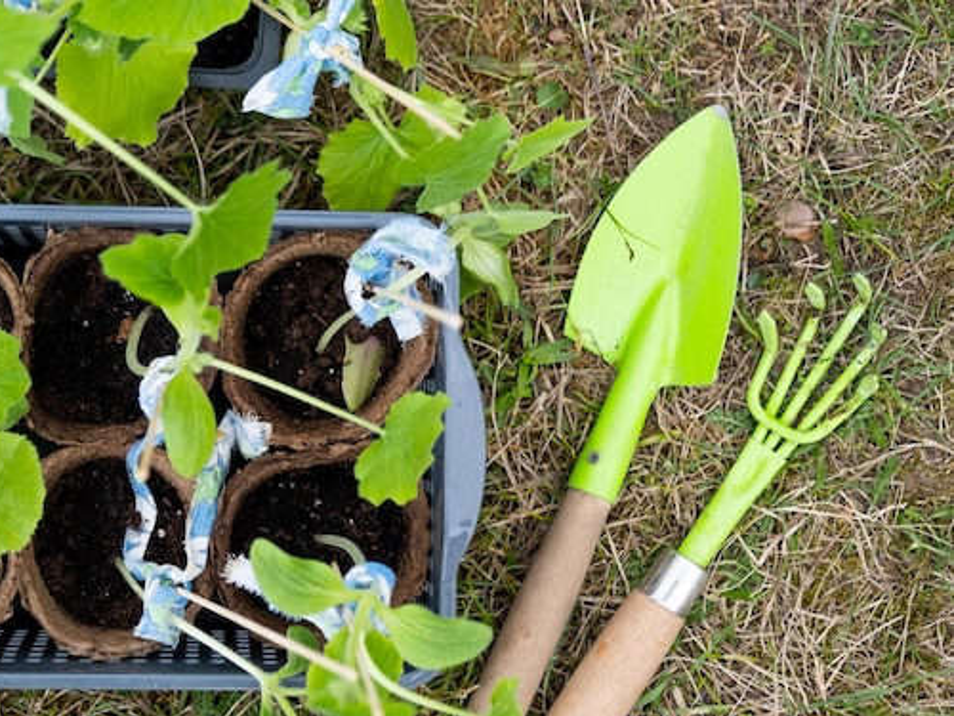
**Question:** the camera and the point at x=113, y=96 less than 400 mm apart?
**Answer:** No

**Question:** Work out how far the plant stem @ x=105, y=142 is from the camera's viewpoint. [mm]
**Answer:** About 502 mm from the camera.

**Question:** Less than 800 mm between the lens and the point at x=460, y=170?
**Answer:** Yes

